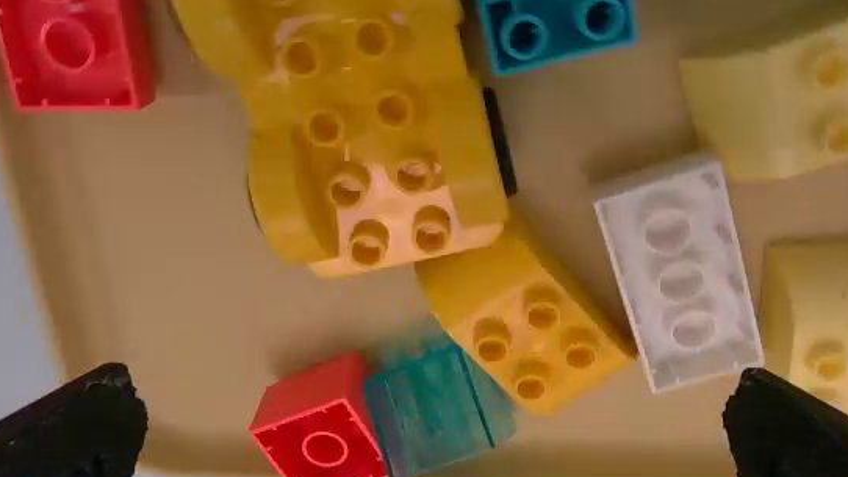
Which way should the white block seen at x=664, y=216 slide to get closer to the centre of the photo, left or right? Format: JSON
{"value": "left"}
Between the pale yellow block seen at x=811, y=94 and the white block seen at x=664, y=216, which has the larger pixel column number, counting from the image's left edge: the pale yellow block seen at x=811, y=94 or the white block seen at x=664, y=216? Format: JSON
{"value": "the pale yellow block"}
Which way should the pale yellow block seen at x=811, y=94 slide to get farther from the centre of the photo, right or left? Format: JSON
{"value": "right"}
Would a gripper entering from the right border of the photo reach the tan tray seen at x=160, y=279 sooner than one entering from the left border? Format: JSON
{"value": "no"}
